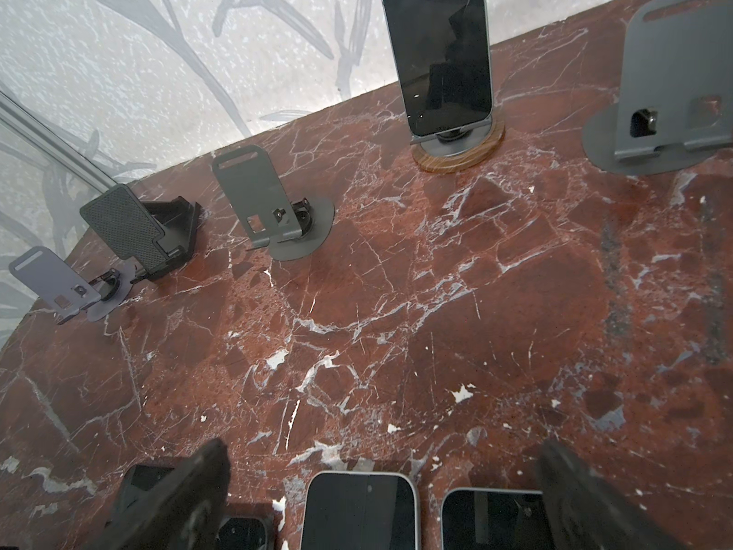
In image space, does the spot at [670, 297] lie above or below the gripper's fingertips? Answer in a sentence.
The spot at [670, 297] appears above the gripper's fingertips in the frame.
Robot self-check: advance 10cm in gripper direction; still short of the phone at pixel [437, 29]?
yes
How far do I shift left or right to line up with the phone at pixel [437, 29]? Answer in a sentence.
With respect to the gripper tips, the lateral displacement of the phone at pixel [437, 29] is 4.7cm right.
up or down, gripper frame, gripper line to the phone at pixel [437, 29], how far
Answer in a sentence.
According to the wrist camera, the phone at pixel [437, 29] sits relative to the claw's center line at 13.8cm up.
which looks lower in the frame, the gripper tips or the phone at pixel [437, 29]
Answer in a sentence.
The gripper tips are lower in the frame.
